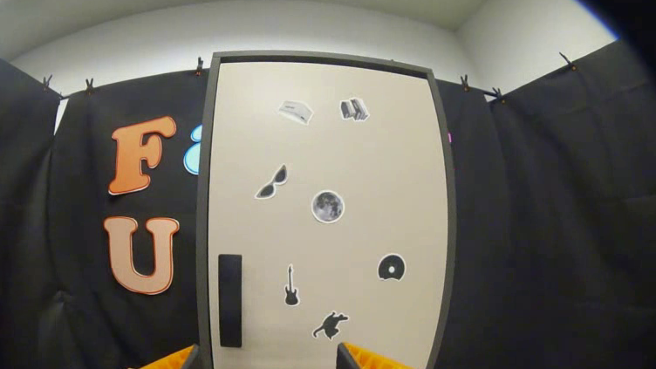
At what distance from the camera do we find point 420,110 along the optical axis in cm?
43.5

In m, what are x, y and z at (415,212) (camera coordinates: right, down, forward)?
(0.125, 0.041, 0.393)

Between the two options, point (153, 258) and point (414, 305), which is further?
point (153, 258)

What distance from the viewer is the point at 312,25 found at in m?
1.328

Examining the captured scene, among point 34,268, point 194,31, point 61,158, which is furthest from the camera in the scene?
point 194,31

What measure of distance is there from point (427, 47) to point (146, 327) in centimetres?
213.2

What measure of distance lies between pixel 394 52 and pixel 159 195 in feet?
4.649

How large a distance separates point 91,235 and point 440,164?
109.7 centimetres

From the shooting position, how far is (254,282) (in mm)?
328

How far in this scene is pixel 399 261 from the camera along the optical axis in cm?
37.4

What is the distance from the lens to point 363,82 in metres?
0.424

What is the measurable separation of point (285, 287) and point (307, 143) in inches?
8.59

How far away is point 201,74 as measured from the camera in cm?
98.0

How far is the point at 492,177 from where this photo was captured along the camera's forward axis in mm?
1000

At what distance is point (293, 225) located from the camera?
354mm

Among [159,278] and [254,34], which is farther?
[254,34]

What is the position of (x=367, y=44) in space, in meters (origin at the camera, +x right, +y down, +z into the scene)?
(0.251, -0.879, 1.375)
